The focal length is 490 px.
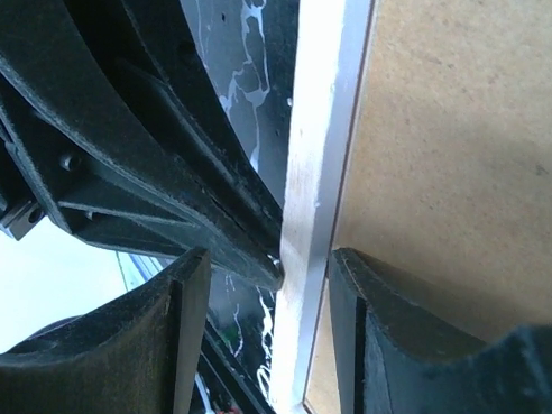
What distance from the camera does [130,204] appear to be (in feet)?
0.529

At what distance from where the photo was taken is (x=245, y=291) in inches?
10.66

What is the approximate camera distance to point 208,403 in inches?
15.71

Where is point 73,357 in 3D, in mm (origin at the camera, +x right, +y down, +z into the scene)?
(-26, 19, 63)

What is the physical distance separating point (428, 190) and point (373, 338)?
0.044 m

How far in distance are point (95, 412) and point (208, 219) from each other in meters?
0.092

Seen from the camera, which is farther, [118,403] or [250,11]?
[250,11]

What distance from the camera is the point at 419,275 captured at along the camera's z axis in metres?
0.123

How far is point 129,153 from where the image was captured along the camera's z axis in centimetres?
13.6

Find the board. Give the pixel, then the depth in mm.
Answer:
[546,128], 82 mm

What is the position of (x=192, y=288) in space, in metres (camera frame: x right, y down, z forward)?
(-0.020, 0.020, 0.121)

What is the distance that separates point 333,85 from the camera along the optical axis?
11.3 centimetres

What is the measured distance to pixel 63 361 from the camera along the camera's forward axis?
58 millimetres

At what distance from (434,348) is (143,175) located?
0.096 meters

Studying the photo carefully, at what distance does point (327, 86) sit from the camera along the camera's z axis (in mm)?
114

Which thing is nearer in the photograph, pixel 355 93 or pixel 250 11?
pixel 355 93

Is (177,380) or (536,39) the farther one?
(177,380)

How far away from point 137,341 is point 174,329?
0.024m
